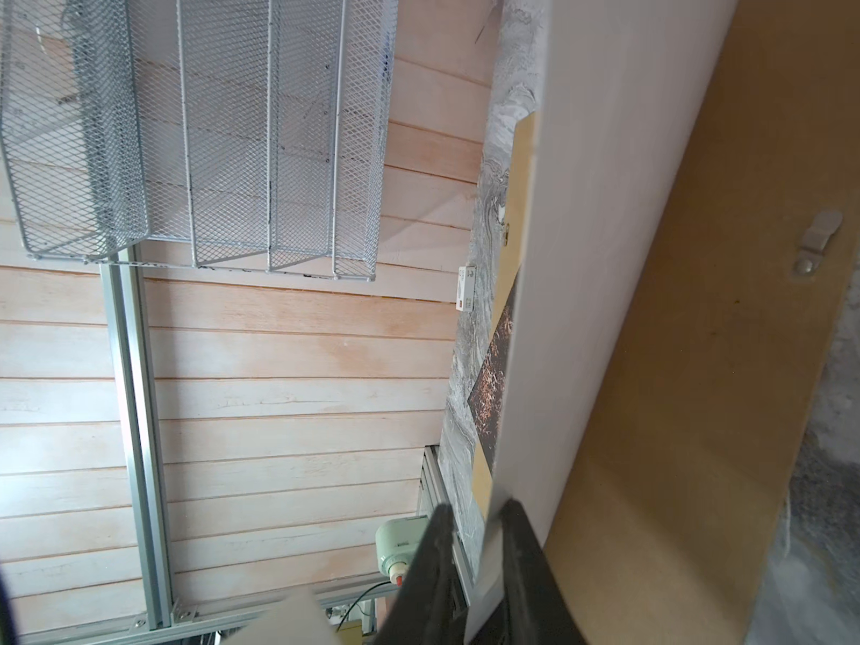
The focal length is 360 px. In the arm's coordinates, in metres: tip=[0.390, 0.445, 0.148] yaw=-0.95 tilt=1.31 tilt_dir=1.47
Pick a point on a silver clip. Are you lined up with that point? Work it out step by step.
Silver clip: pixel (825, 224)
Going straight down, the gripper lands at: (790, 483)
Offset right in the picture ≈ 0.028 m
Offset up in the picture ≈ 0.087 m
Picture right, in the arm's axes = (cos(yaw), sin(yaw)) = (cos(-0.95), sin(-0.95)) = (0.582, -0.813)
Picture up, in the arm's axes = (-sin(yaw), cos(yaw)) = (0.813, 0.582)
Move = offset right · picture right + offset up · picture up = 0.028 · (0.582, -0.813) + 0.087 · (0.813, 0.582) = (0.087, 0.028) m
New position = tip + move = (0.390, 0.445) + (0.087, 0.028) = (0.477, 0.473) m
Distance to move = √(0.087² + 0.028²) = 0.091 m
Lined up (within 0.02 m)? 0.091 ≥ 0.02, so no
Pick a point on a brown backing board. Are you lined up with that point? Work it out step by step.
Brown backing board: pixel (664, 525)
Going straight down, the gripper lands at: (790, 483)
Offset right in the picture ≈ -0.064 m
Offset up in the picture ≈ -0.031 m
Picture right, in the arm's axes = (cos(yaw), sin(yaw)) = (cos(-0.95), sin(-0.95)) = (0.582, -0.813)
Picture up, in the arm's axes = (-sin(yaw), cos(yaw)) = (0.813, 0.582)
Move = offset right · picture right + offset up · picture up = -0.064 · (0.582, -0.813) + (-0.031) · (0.813, 0.582) = (-0.062, 0.034) m
New position = tip + move = (0.390, 0.445) + (-0.062, 0.034) = (0.328, 0.479) m
Distance to move = √((-0.062)² + 0.034²) = 0.071 m
Lined up (within 0.02 m)? 0.071 ≥ 0.02, so no
